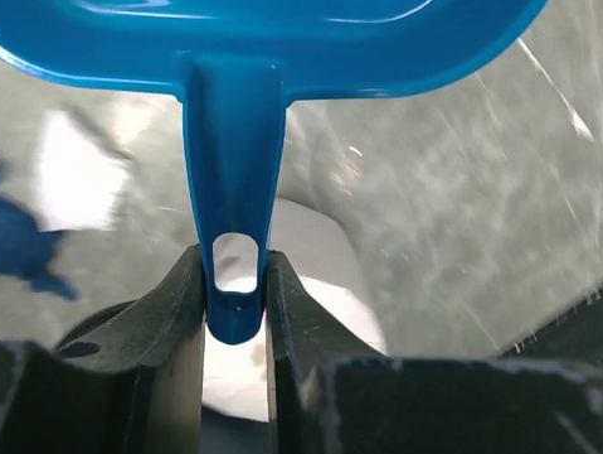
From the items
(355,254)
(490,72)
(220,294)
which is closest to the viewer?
(220,294)

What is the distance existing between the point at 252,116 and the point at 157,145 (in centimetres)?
25.1

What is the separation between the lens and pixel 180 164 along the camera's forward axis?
0.344 meters

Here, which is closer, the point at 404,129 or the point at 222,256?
the point at 222,256

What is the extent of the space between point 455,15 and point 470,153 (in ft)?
0.828

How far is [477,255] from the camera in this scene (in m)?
0.379

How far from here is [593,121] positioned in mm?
346

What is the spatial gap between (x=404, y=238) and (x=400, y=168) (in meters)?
0.054

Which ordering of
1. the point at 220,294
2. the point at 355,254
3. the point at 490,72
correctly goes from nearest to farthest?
1. the point at 220,294
2. the point at 490,72
3. the point at 355,254

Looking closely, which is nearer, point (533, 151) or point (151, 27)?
point (151, 27)

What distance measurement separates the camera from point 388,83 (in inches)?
4.06

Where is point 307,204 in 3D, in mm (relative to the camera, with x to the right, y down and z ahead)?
(4, -16, 359)

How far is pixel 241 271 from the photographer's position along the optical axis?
0.387 ft

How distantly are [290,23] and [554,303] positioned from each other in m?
0.358

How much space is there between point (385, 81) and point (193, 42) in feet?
0.146

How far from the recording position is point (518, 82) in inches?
13.16

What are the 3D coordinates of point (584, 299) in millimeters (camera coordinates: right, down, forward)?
(216, 55, 395)

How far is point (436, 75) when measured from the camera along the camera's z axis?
10.2 cm

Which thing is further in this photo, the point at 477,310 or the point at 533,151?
the point at 477,310

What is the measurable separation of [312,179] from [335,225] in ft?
0.121

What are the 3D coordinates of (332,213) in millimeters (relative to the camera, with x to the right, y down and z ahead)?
(22, -10, 362)

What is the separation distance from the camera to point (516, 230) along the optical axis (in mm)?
373

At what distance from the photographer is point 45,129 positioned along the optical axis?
32.9 centimetres
